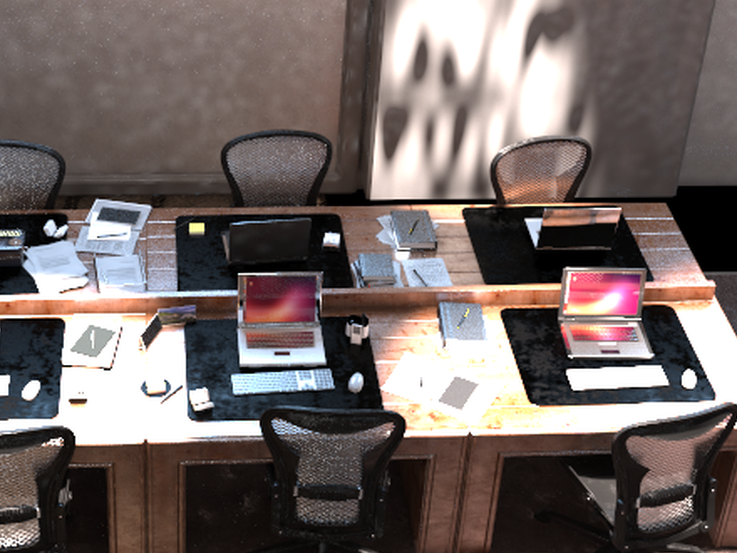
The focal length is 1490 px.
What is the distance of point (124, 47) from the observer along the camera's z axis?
27.8ft

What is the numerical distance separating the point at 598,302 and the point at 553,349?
339mm

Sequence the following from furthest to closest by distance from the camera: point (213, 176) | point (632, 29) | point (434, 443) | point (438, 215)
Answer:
1. point (213, 176)
2. point (632, 29)
3. point (438, 215)
4. point (434, 443)

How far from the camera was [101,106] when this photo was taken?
8698mm

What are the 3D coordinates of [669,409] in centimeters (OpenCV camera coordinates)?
(131, 57, 664)

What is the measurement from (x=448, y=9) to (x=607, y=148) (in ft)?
4.58

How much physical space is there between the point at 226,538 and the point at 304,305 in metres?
1.10

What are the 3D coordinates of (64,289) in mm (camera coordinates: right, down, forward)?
(-1438, 61, 6994)

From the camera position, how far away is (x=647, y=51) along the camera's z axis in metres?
8.55

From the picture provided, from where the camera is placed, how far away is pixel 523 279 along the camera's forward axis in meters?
7.34

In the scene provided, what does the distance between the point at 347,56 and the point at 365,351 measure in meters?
2.46

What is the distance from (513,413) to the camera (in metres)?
6.55

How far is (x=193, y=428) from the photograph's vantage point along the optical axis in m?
6.32

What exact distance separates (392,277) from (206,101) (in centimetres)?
219

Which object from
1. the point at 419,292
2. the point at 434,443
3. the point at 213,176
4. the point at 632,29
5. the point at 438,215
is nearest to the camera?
the point at 434,443

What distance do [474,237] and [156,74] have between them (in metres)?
2.27

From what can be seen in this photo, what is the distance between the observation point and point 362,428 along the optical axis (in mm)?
6009

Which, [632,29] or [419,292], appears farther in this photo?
[632,29]

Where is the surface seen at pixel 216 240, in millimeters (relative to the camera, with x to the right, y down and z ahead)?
(-758, -180, 7412)

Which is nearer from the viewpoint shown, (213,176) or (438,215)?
(438,215)

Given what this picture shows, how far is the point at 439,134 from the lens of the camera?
8717mm

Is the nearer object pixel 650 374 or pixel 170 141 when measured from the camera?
pixel 650 374

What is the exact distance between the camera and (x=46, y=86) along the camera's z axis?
8.57 meters
